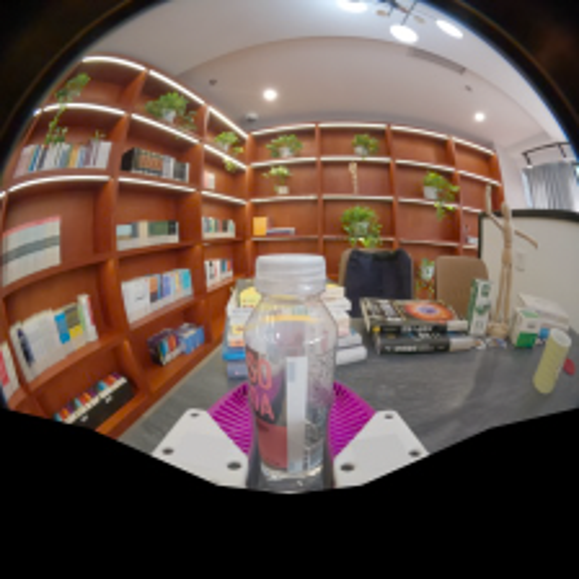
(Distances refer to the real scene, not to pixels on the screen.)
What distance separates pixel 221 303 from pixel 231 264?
0.493 m

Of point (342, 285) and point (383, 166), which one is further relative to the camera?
point (383, 166)

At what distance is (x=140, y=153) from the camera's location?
3.338 ft

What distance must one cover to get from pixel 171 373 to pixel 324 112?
112.59 inches

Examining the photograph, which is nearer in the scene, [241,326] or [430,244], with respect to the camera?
[241,326]

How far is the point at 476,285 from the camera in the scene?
0.375m

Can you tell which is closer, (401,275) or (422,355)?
(422,355)

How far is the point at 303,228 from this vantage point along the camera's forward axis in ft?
8.222

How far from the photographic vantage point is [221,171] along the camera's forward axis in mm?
2224

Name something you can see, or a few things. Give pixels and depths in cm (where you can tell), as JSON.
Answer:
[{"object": "grey table", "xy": [440, 389], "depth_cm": 25.6}, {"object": "dark chair", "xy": [378, 272], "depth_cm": 100.6}, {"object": "cardboard box", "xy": [479, 308], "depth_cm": 37.4}, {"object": "clear glass tumbler", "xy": [288, 357]}, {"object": "pale yellow cup", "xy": [551, 360]}]

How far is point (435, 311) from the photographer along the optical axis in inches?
17.47

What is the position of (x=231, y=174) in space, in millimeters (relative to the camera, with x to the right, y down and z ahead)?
(-729, -1392, 2448)

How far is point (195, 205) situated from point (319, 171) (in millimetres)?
1304

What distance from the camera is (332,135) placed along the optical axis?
210.7 centimetres

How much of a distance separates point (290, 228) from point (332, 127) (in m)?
1.293

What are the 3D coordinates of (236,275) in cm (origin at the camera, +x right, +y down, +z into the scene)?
(-65.8, -15.7, 267.8)

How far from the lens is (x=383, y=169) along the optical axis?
2.076 meters

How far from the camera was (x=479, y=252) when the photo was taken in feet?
3.492
